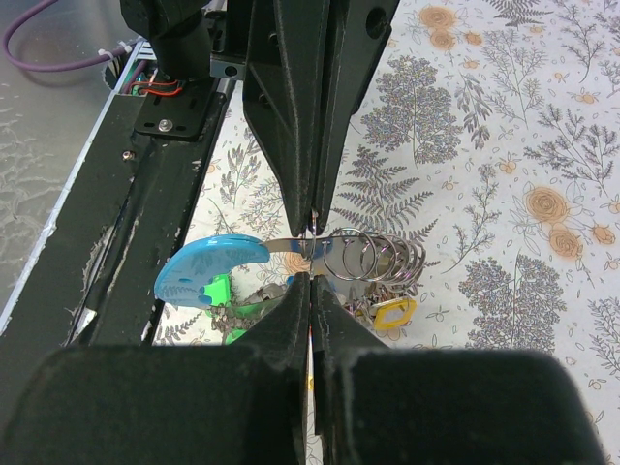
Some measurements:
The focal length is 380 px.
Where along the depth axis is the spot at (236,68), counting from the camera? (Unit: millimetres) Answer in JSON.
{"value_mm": 185}
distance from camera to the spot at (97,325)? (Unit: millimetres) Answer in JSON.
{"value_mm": 316}
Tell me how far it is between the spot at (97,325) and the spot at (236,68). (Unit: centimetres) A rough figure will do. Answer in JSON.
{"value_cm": 25}
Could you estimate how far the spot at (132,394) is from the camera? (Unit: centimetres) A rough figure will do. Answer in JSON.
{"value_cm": 3}
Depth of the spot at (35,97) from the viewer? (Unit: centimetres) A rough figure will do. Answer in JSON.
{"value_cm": 42}
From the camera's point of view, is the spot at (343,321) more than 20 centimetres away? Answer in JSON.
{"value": false}
